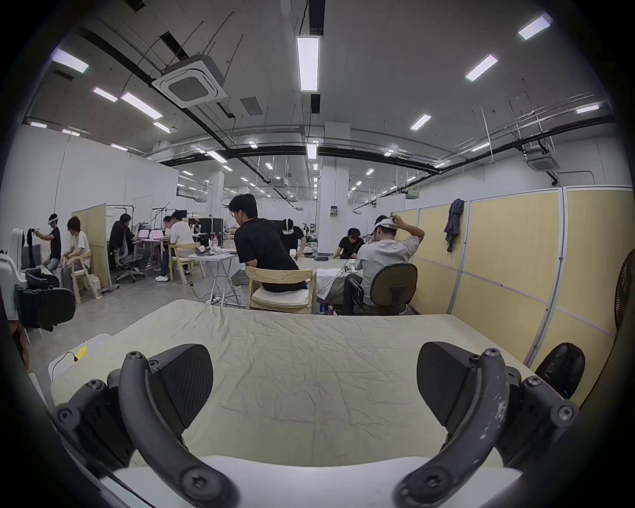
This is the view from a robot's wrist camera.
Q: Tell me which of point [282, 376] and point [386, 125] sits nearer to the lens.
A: Of point [282, 376] and point [386, 125], the lower depth value goes to point [282, 376].
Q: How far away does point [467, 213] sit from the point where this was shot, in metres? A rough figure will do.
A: Point [467, 213] lies at roughly 1.4 m from the camera.
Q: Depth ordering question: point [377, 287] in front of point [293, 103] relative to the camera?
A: Yes
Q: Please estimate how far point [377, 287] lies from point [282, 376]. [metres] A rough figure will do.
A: From point [377, 287] to point [282, 376] it is 1.0 m.
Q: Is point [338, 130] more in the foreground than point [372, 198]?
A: Yes
